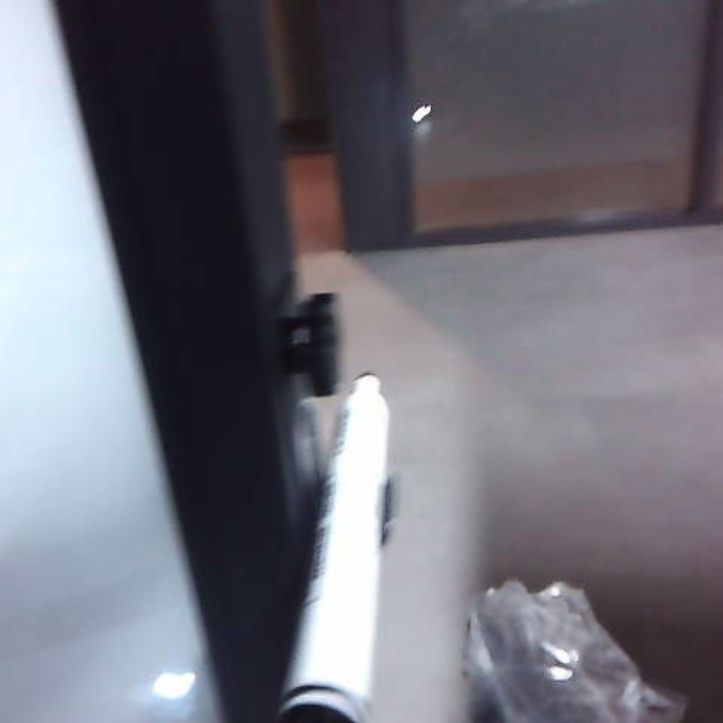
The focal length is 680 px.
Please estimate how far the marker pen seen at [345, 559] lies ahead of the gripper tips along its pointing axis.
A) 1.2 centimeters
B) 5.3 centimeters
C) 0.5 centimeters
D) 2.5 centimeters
B)
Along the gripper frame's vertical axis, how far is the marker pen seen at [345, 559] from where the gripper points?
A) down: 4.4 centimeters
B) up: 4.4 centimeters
A)
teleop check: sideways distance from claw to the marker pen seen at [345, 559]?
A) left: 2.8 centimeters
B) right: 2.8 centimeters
B)
